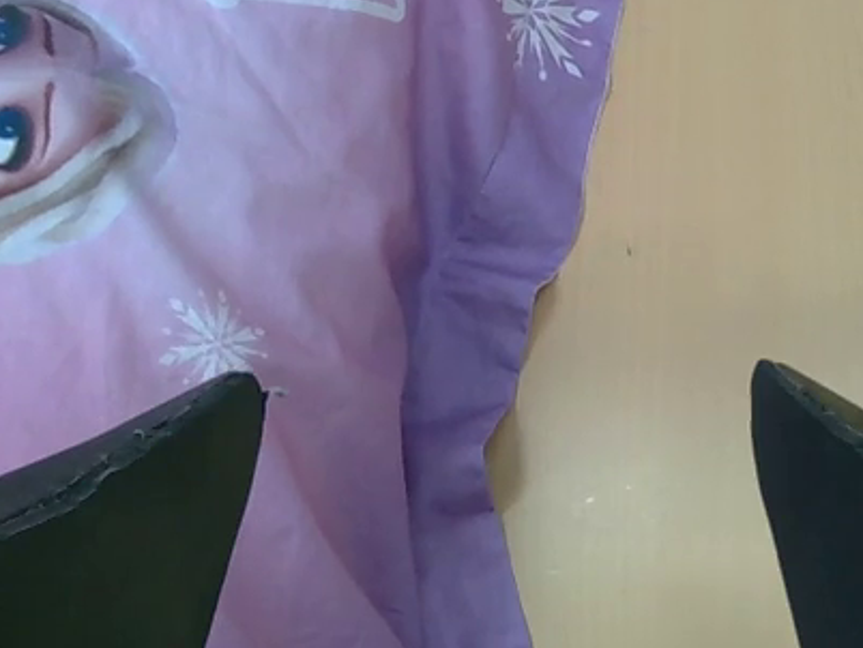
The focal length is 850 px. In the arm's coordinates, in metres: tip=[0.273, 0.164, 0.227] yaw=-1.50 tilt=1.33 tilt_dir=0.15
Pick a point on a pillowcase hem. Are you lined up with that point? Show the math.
Pillowcase hem: at (486, 318)
Spot straight below the gripper: (689, 542)
Offset right in the image ≈ -0.075 m
Offset up in the image ≈ 0.095 m
Image right, in the arm's axes = (cos(yaw), sin(yaw)) = (cos(-1.50), sin(-1.50)) = (0.071, -0.997)
Image up, in the arm's axes = (-sin(yaw), cos(yaw)) = (0.997, 0.071)
Move = offset right · image right + offset up · image up = -0.075 · (0.071, -0.997) + 0.095 · (0.997, 0.071) = (0.089, 0.082) m
New position = tip + move = (0.273, 0.164) + (0.089, 0.082) = (0.362, 0.246) m
Length of the move = √(0.089² + 0.082²) = 0.121 m
Lined up (within 0.02 m)? 0.121 ≥ 0.02, so no
